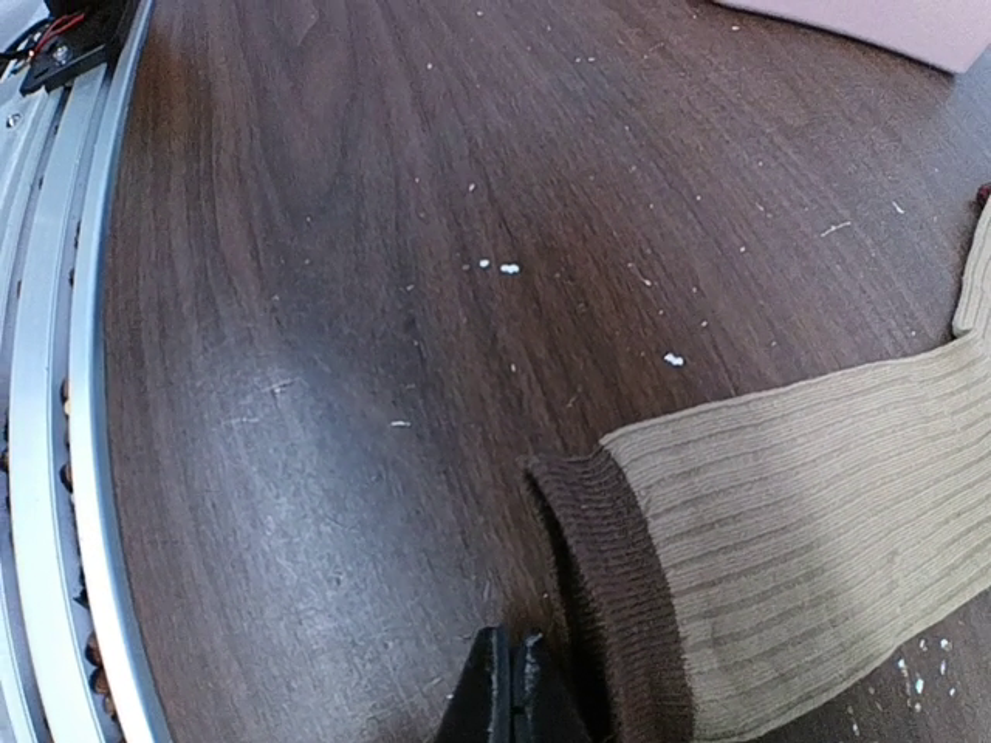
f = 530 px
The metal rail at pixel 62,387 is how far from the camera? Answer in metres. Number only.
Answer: 0.124
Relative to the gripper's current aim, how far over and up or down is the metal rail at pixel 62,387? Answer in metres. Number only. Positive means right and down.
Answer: -0.140, -0.031
